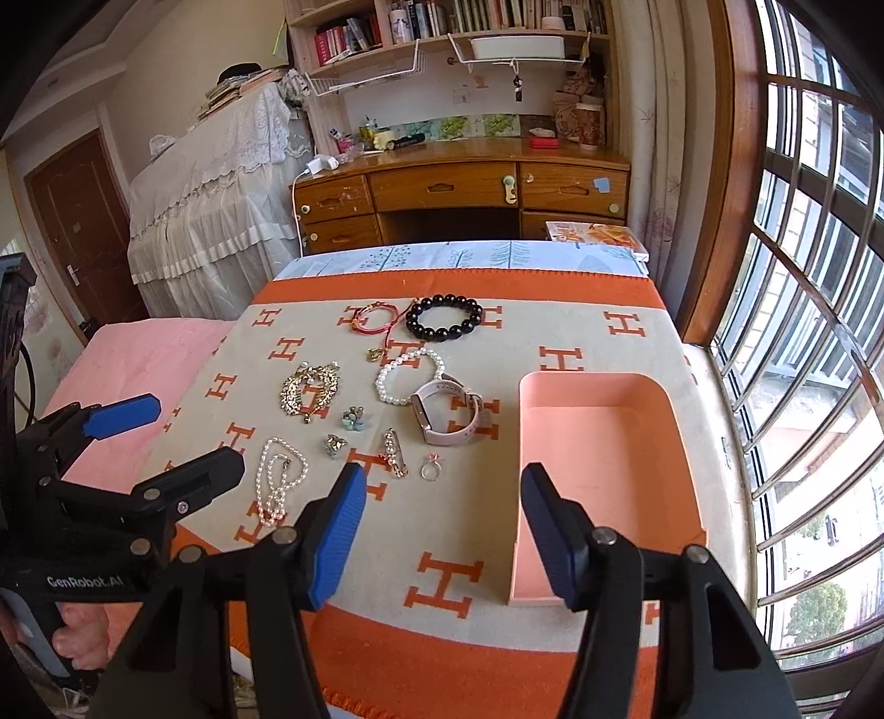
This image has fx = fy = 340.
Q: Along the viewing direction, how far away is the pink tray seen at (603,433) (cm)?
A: I'd estimate 27.2 cm.
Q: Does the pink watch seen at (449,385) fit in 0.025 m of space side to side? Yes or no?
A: no
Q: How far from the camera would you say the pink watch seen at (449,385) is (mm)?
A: 324 mm, roughly.
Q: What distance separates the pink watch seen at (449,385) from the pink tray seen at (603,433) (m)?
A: About 0.150 m apart.
